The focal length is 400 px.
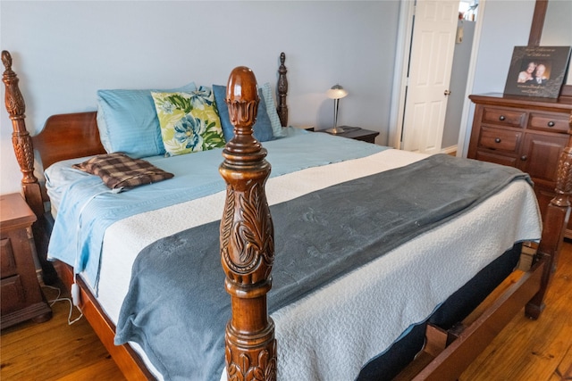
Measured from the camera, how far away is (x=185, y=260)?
1.14 m

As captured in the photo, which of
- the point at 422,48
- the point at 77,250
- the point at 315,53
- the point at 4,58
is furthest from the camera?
the point at 422,48

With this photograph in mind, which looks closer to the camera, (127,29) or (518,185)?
(518,185)

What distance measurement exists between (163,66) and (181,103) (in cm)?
42

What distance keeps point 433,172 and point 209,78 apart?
1642 mm

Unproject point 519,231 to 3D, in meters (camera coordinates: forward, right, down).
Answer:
(1.88, 1.11, 0.20)

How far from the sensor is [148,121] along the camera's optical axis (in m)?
2.20

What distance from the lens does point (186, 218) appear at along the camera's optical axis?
144cm

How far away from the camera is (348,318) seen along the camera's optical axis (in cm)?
101

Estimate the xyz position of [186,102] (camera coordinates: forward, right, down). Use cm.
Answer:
(230, -58, -51)

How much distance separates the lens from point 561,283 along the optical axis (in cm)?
239

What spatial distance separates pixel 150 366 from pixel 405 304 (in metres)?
0.80

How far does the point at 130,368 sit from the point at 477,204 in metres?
1.45

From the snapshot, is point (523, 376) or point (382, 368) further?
point (523, 376)

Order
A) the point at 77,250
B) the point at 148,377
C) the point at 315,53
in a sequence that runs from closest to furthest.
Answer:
1. the point at 148,377
2. the point at 77,250
3. the point at 315,53

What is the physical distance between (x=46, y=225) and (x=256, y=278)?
1.95 m

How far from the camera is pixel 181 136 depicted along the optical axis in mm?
2260

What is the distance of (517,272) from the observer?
250 cm

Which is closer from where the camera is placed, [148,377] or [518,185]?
[148,377]

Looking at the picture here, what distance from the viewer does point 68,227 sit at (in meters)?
1.71

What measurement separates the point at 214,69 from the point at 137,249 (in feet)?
6.01

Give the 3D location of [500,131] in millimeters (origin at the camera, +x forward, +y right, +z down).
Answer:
(3156, 1713, -470)

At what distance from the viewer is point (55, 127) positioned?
219 centimetres
